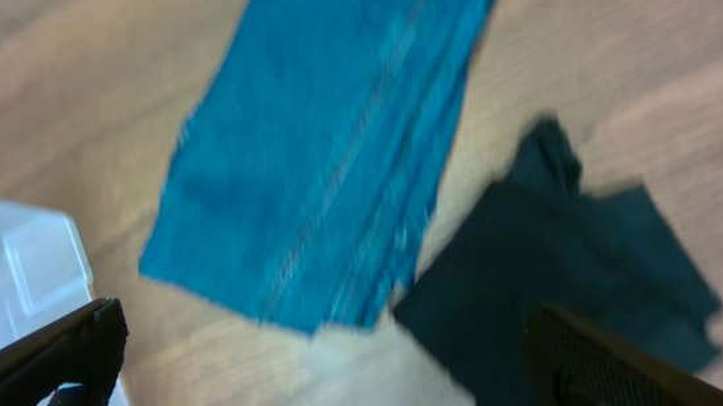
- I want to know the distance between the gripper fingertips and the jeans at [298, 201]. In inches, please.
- 8.5 inches
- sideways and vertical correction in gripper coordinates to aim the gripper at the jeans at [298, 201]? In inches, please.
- Left by 0.7 inches, then down by 3.2 inches
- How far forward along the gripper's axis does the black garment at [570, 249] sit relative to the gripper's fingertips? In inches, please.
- 7.2 inches
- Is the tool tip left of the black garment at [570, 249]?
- Yep
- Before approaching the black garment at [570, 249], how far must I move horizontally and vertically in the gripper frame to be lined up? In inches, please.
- Right by 6.9 inches, then down by 4.3 inches
